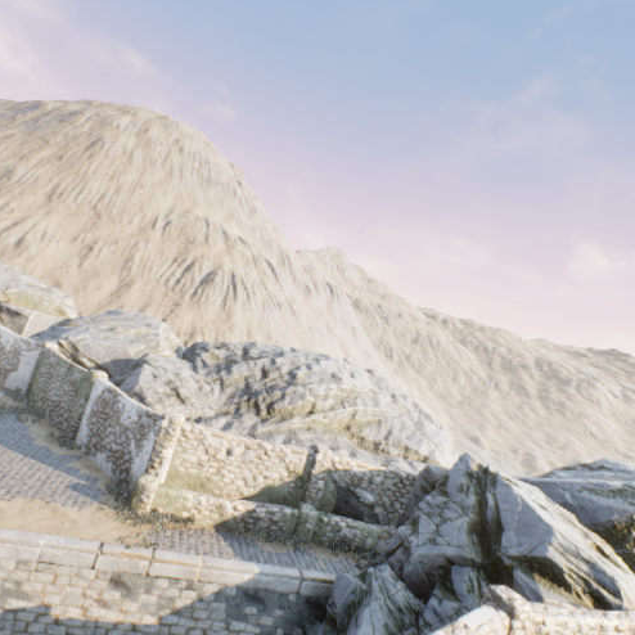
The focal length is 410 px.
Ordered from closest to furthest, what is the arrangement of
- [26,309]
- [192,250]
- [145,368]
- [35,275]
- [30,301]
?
1. [145,368]
2. [26,309]
3. [30,301]
4. [35,275]
5. [192,250]

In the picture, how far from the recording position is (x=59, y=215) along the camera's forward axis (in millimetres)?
53506

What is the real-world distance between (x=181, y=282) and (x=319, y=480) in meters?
41.9

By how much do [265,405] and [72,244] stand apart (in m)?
43.0

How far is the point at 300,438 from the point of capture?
66.9ft

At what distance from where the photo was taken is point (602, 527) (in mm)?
14576

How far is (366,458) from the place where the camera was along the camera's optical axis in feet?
66.1

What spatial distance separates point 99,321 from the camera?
29187mm

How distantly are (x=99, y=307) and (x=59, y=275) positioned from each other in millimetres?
6900

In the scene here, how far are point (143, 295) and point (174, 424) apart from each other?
3822cm

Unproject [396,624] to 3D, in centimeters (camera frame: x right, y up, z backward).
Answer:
(203, -803, -1141)

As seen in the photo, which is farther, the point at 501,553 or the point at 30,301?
the point at 30,301

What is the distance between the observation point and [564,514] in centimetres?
1413

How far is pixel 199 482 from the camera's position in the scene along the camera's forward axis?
50.4ft

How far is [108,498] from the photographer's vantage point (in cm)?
1437

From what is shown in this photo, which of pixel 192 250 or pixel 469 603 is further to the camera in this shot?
pixel 192 250

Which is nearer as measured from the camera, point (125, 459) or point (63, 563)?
point (63, 563)

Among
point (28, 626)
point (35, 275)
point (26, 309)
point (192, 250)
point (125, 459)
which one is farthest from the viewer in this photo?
point (192, 250)

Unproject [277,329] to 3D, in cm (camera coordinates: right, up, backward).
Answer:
(-584, -163, -5778)

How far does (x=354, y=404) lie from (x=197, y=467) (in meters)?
11.5

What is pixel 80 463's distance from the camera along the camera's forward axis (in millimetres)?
16336

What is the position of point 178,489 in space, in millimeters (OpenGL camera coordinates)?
(-4925, -5986, -14502)

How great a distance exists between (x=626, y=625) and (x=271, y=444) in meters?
10.9
